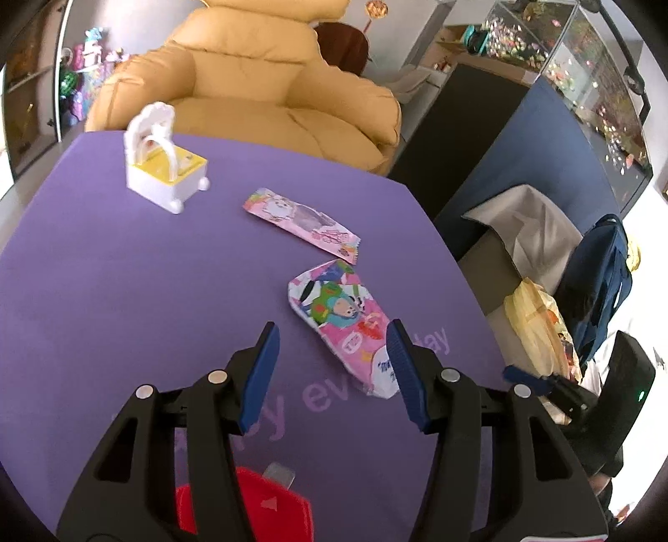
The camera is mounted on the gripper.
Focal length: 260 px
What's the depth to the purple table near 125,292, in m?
0.133 metres

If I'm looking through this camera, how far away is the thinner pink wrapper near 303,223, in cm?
22.8 centimetres

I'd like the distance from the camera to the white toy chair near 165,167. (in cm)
17.7 centimetres

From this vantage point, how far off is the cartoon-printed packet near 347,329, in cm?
17.3 centimetres

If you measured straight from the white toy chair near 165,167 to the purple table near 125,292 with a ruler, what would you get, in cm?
11.2 centimetres

